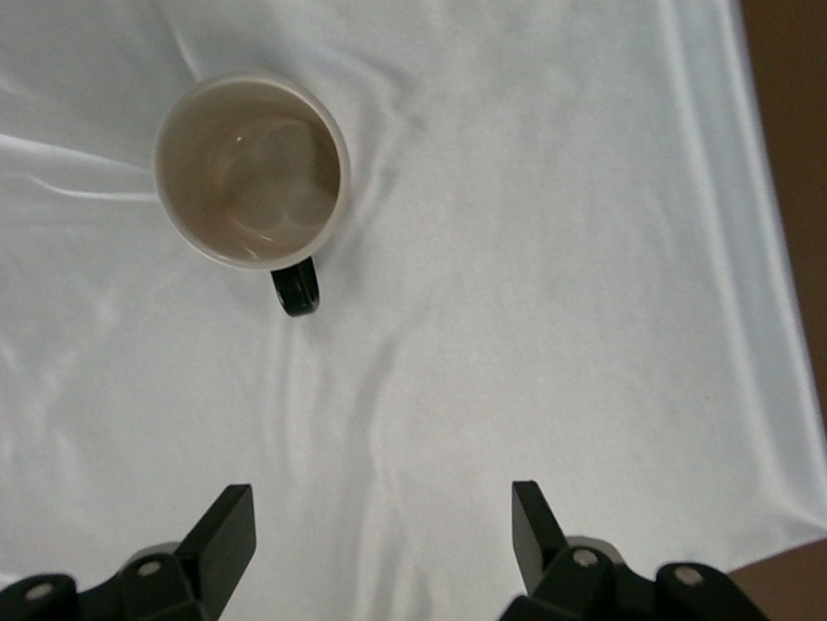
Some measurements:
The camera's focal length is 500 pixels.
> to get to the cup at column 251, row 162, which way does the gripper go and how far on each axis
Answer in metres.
The cup at column 251, row 162 is 0.093m left, 0.136m up and 0.170m forward.
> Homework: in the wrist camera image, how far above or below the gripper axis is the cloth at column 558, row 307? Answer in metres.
Moving 0.041m up aligns it.
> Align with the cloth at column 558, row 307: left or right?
From what I can see, right.
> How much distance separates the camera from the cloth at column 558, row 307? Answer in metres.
The cloth at column 558, row 307 sits about 0.357m away.
